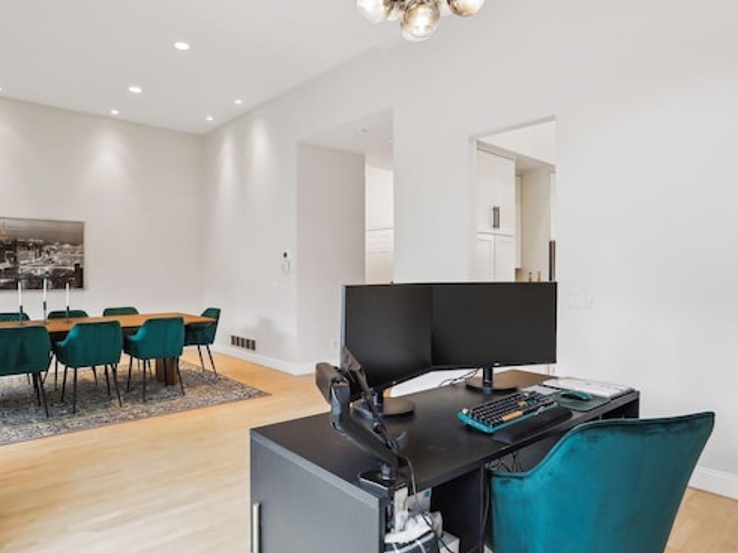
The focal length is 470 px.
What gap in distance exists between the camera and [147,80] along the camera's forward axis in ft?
17.8

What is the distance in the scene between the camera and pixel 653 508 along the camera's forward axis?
1.40 metres

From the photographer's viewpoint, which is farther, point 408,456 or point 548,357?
point 548,357

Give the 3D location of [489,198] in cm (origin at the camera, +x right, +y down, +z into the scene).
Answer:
(109, -72, 437)

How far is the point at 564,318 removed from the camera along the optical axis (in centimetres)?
342

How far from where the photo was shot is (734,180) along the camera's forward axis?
272cm

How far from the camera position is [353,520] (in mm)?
1200

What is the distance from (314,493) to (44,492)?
2334mm

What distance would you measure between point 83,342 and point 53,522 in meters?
2.12

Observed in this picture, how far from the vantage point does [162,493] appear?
2710 mm

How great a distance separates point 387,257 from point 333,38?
365cm

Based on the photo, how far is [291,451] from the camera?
4.60 feet

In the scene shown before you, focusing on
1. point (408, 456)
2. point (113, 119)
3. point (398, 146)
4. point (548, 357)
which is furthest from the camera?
point (113, 119)

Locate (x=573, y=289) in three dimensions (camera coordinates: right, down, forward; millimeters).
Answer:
(1414, 92, 3358)

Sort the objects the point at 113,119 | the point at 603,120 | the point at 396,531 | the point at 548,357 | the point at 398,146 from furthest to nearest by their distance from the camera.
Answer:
the point at 113,119
the point at 398,146
the point at 603,120
the point at 548,357
the point at 396,531

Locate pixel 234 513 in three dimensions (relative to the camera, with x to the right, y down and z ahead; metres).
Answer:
(-0.73, 1.27, 2.52)

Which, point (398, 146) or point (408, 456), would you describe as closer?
point (408, 456)

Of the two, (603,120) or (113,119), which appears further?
(113,119)

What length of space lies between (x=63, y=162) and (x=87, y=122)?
692 millimetres

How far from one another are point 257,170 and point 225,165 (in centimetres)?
94

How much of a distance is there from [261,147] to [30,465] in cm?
455

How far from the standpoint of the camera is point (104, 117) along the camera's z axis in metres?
6.68

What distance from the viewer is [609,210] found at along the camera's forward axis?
10.4 ft
